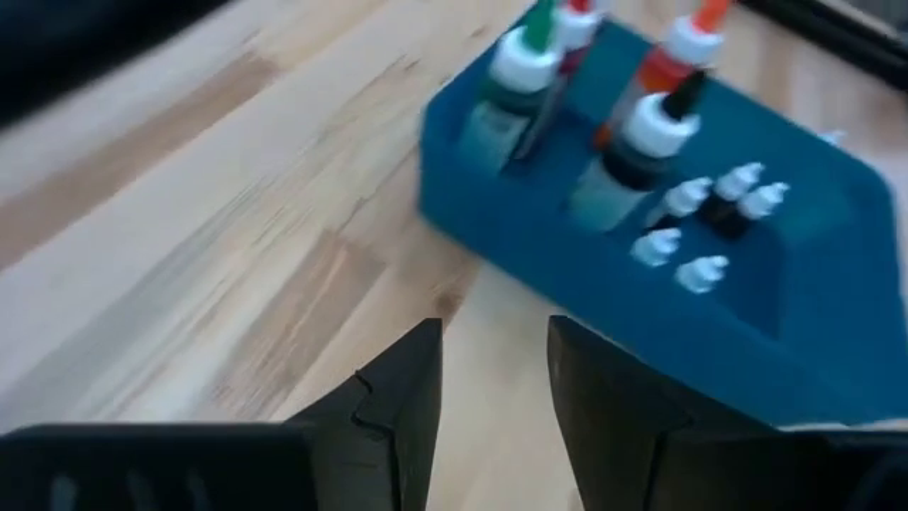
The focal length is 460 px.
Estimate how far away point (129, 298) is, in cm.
20.5
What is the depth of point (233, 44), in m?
0.305
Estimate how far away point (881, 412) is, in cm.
20.3
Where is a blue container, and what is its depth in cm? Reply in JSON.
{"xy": [830, 347], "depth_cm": 25.2}
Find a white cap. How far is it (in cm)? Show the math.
Pixel: (521, 70)
Opposite edges: (497, 46), (552, 79)
Size in the image = √((552 - 497)² + (79 - 46)²) = 64 px
Real size ≈ 3.0 cm
Depth = focal length · real size / size in the image = 460 · 3.0 / 64 = 21.6 cm
